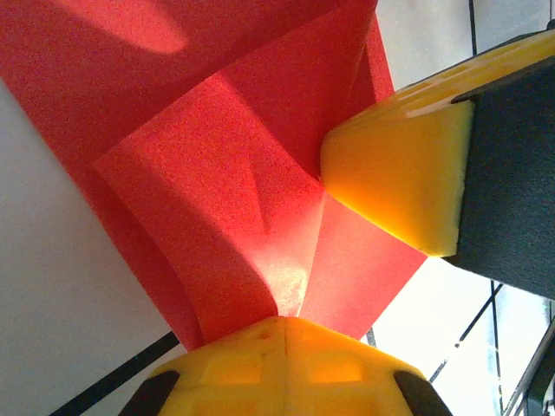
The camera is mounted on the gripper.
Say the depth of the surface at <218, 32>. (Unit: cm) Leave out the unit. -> 7.3
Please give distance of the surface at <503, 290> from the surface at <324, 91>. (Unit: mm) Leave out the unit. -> 183
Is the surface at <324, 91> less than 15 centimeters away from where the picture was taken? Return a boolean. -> True
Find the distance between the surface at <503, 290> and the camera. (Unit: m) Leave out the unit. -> 0.203
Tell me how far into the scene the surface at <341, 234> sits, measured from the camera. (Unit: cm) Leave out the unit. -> 10.5
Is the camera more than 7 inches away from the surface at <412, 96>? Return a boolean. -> False
